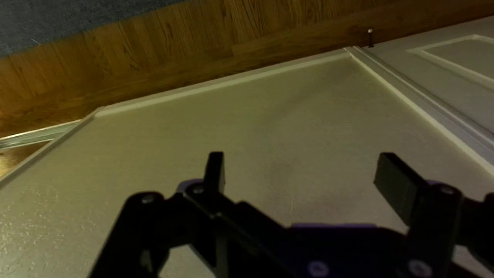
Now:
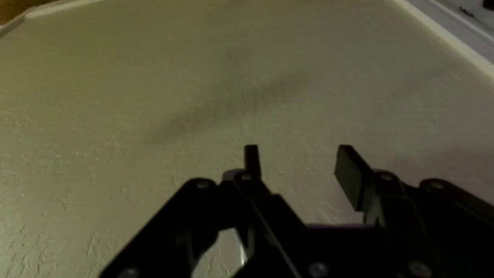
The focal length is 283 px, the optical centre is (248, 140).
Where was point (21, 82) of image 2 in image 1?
[89, 182]
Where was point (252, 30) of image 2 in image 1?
[295, 144]
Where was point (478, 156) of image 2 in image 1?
out of view
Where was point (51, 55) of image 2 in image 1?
[116, 157]
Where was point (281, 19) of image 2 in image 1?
[322, 135]
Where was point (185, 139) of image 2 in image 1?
hidden
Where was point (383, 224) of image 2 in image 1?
on the gripper
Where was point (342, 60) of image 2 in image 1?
hidden
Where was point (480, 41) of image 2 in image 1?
out of view
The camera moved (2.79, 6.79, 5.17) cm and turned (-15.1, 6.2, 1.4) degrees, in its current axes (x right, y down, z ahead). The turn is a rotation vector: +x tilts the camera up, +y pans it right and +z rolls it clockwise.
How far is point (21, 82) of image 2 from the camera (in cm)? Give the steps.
Same point in image 1: (89, 182)
Lens distortion: small
With the camera's turn undone = (89, 182) rotated by (15.1, -6.2, -1.4) degrees = (47, 112)
Parallax in y = 112 - 82 = 30 px
Pixels from centre = 112 - 140 = -28 px
Depth = (focal length × move down - pixels from centre × move ahead) / parallax = (283 × 6.79 - (-28) × 5.17) / 30 = (1921.57 - (-144.76)) / 30 = 2066.33 / 30 = 68.9 cm
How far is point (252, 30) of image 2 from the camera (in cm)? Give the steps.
Same point in image 1: (295, 144)
Lens distortion: small
With the camera's turn undone = (295, 144) rotated by (15.1, -6.2, -1.4) degrees = (264, 67)
Parallax in y = 67 - 30 = 37 px
Pixels from centre = 67 - 140 = -73 px
Depth = (focal length × move down - pixels from centre × move ahead) / parallax = (283 × 6.79 - (-73) × 5.17) / 37 = (1921.57 - (-377.41)) / 37 = 2298.98 / 37 = 62.1 cm
